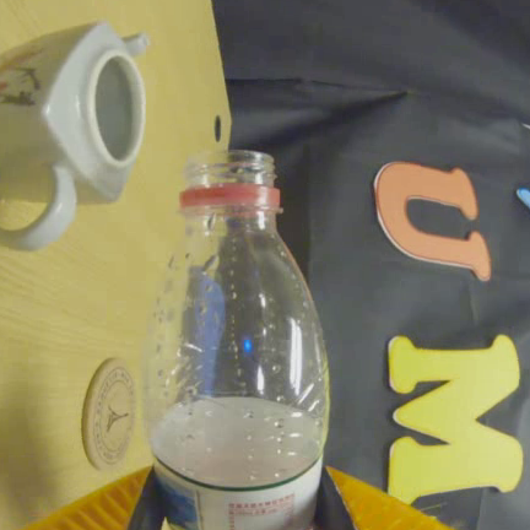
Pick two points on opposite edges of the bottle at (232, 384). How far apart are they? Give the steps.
True span ≈ 5.3 cm
Opposite edges: (147, 386), (328, 382)
Span in the image = sqrt((328 - 147)^2 + (386 - 382)^2) = 181 px
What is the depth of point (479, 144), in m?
0.977
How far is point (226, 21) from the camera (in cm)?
71.4
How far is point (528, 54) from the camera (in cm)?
69.3
